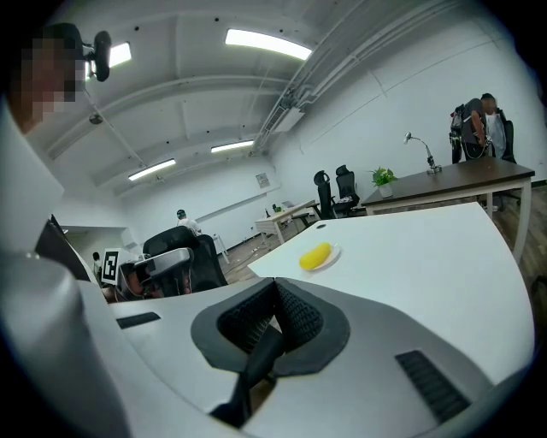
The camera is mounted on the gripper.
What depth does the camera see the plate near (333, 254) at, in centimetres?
The camera is 43 cm from the plate near (333, 254).
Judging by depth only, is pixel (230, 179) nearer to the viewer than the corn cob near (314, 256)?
No
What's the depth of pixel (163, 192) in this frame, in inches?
The camera is 140 in from pixel (163, 192).
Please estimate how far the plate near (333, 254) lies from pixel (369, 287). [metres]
~0.19 m
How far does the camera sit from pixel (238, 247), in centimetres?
About 435 cm.
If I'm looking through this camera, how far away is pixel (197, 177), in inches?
160 in.
